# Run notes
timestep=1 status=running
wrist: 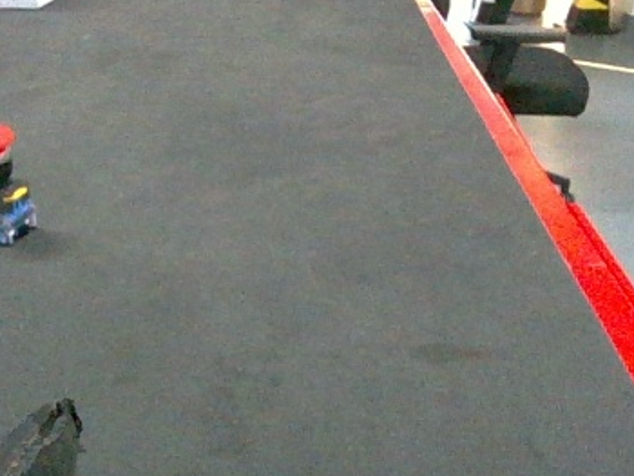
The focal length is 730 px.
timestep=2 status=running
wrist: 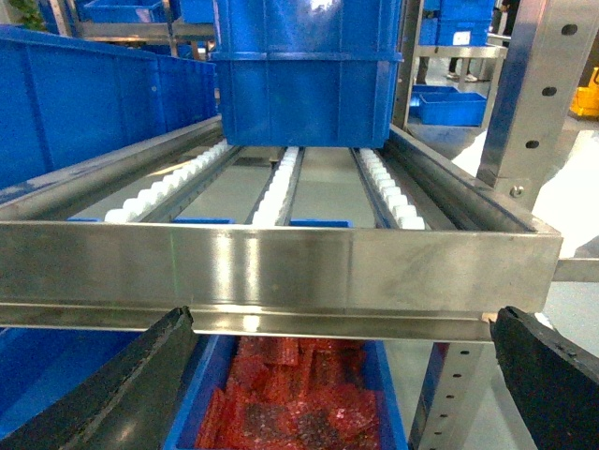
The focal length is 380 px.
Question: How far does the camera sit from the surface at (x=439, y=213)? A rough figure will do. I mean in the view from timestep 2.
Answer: roughly 19 in

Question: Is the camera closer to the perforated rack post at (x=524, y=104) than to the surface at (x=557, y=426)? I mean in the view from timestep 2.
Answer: no

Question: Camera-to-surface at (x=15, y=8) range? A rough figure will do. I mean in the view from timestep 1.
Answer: roughly 46 in

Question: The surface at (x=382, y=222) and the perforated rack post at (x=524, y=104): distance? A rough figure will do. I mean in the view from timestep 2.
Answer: roughly 7 in

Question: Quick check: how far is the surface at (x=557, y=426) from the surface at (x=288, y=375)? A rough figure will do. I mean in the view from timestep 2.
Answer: roughly 29 in

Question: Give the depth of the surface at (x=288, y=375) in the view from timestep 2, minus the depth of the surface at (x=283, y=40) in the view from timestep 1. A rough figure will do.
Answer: -10 in

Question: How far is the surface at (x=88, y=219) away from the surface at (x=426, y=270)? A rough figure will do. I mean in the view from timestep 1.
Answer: roughly 10 in

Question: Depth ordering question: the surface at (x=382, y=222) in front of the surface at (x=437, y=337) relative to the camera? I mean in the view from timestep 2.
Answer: no

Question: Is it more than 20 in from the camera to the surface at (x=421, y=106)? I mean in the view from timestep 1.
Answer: yes

